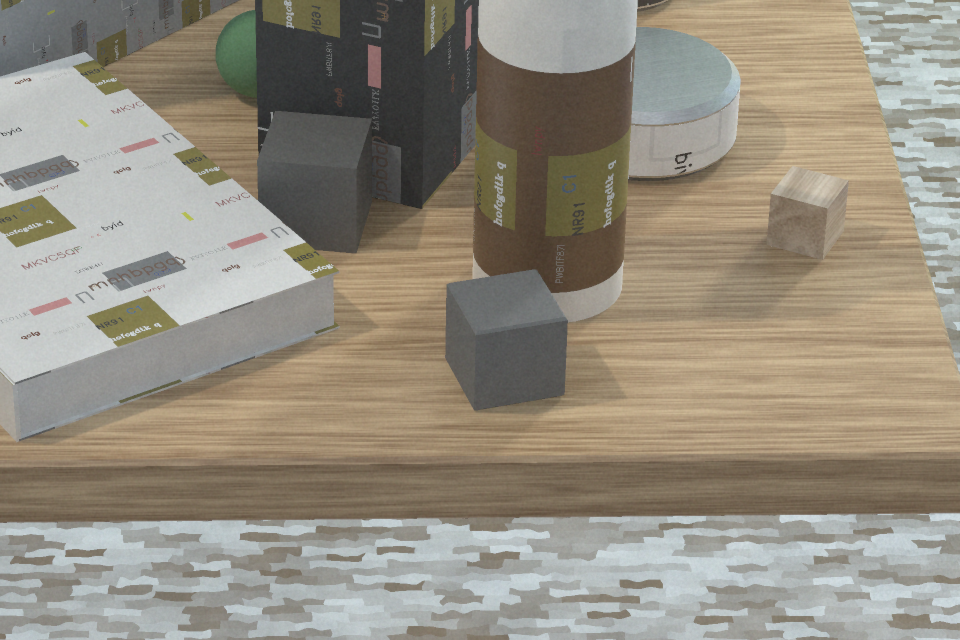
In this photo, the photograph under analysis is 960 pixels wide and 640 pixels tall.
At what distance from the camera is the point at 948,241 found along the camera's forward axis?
3087 millimetres

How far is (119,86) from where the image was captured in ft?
4.566

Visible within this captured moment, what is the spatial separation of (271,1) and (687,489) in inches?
11.20

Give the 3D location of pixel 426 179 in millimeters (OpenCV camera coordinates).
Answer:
(-23, -60, 1359)

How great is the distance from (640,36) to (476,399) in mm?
257

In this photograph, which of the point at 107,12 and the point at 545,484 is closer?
the point at 545,484

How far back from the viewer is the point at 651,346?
128.0 centimetres

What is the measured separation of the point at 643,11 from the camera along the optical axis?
1518 mm

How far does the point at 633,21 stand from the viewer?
1.238 m

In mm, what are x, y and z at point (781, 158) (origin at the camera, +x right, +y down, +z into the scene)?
(134, -72, 1406)

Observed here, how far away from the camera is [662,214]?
1365mm

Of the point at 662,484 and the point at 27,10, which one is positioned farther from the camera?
the point at 27,10

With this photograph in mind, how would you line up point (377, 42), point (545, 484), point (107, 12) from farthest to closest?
point (107, 12) > point (377, 42) > point (545, 484)

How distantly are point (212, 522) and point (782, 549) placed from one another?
484mm

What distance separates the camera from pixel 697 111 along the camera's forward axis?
137.3cm

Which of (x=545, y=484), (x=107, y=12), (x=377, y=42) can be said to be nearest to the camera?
(x=545, y=484)

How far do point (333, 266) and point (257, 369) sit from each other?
0.052 m

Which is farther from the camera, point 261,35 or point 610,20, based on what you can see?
point 261,35

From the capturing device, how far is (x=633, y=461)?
121.8 cm

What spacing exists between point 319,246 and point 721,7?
0.290m

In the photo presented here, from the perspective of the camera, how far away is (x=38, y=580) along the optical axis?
2619 mm

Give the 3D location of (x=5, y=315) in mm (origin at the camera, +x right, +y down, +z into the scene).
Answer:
(-186, -2, 1240)

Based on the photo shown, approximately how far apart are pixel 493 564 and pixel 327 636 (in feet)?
0.547
